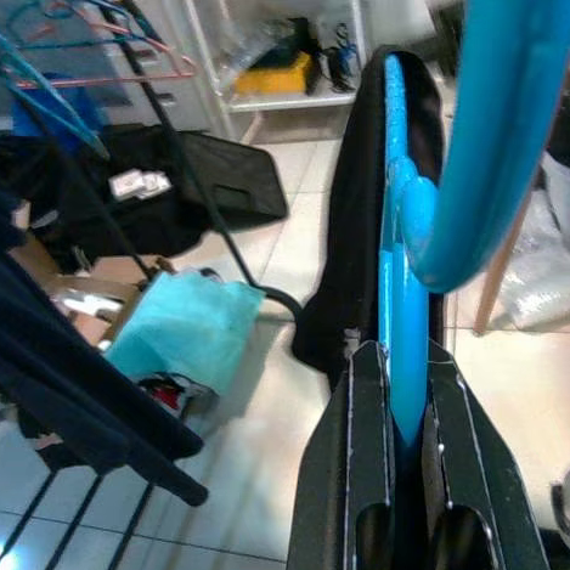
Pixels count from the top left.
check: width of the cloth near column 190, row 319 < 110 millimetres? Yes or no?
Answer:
no
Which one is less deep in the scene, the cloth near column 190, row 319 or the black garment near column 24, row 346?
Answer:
the black garment
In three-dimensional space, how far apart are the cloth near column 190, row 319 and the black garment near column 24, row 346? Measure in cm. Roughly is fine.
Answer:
around 52 centimetres
